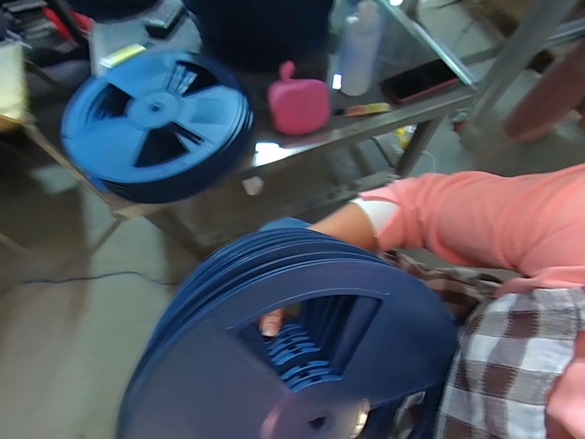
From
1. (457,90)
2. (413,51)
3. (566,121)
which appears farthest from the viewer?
(566,121)

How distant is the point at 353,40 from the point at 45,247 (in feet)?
3.85

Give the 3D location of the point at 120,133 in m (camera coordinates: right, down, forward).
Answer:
(-0.314, -0.157, 0.501)

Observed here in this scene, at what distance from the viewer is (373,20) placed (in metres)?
0.53

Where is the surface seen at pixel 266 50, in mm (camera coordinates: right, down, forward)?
(-58, -378, 612)

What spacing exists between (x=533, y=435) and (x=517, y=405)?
0.72 inches

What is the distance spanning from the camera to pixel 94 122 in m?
0.51

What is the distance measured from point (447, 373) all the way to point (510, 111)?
132.7cm

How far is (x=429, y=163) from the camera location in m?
1.15

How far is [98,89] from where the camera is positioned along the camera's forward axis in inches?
21.22

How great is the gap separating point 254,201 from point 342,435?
82.3cm

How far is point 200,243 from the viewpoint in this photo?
2.635 feet

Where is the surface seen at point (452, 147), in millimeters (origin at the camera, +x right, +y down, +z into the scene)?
(668, -300, 1138)

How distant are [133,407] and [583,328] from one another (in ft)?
1.09

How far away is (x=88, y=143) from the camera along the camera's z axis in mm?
494

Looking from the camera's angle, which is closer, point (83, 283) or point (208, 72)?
point (208, 72)

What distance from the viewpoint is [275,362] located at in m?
0.27

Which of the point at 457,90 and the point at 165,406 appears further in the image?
the point at 457,90

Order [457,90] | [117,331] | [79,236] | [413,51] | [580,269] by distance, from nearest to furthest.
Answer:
[580,269]
[457,90]
[413,51]
[117,331]
[79,236]

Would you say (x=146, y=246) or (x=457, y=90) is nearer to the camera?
(x=457, y=90)

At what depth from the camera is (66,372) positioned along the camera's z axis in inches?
32.32

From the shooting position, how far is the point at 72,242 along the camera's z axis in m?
0.99

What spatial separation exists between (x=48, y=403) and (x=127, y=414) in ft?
2.85
